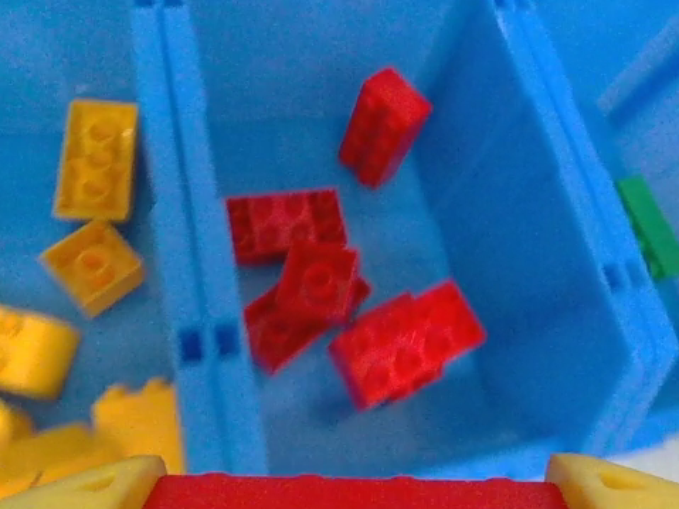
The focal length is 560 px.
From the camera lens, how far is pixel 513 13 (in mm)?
249

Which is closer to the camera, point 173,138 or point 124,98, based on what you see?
point 173,138

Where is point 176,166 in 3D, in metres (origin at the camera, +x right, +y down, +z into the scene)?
(-0.053, -0.028, 0.183)

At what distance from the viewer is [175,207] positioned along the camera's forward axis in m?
0.18

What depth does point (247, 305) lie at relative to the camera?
258mm

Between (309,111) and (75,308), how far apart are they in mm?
165

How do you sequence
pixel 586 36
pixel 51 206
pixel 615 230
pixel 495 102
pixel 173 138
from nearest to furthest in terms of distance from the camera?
pixel 173 138, pixel 615 230, pixel 495 102, pixel 51 206, pixel 586 36

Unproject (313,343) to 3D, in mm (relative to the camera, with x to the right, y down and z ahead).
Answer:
(-13, 45, 281)

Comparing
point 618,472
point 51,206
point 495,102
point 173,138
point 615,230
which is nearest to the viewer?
point 618,472

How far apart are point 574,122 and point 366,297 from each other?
0.13 metres

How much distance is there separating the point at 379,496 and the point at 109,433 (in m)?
0.18

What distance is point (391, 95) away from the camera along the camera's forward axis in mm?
273

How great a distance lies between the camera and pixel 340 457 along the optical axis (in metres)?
0.26

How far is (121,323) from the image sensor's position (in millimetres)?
265

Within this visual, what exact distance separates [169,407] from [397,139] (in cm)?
16.5

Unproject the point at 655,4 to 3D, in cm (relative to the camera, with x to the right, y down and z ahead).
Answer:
(17.8, -14.1, 31.4)

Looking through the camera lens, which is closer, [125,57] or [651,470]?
[125,57]

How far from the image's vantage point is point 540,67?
239mm

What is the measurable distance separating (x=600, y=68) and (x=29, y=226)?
1.134ft

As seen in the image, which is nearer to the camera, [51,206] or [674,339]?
[674,339]

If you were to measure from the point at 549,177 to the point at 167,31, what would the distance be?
0.16 m

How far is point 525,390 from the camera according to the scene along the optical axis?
259 millimetres

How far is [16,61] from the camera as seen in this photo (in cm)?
24.6
